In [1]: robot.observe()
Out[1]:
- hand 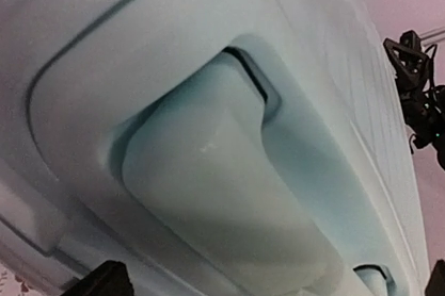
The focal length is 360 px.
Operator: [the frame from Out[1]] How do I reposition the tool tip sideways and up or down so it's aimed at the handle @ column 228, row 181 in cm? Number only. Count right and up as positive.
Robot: -1.1, 3.8
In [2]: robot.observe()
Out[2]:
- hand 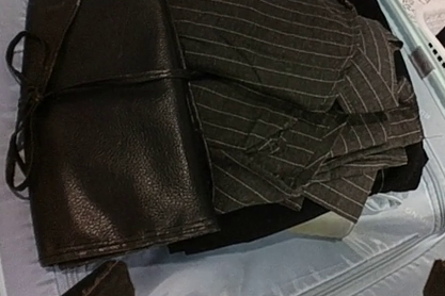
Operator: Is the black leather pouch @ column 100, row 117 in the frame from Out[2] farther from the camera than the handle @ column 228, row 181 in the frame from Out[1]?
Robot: yes
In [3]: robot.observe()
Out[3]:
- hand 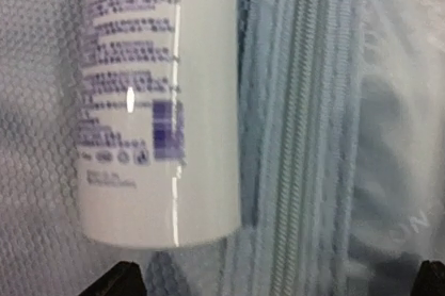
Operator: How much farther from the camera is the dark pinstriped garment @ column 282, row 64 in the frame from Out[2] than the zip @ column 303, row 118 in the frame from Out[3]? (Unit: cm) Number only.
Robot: 14.8
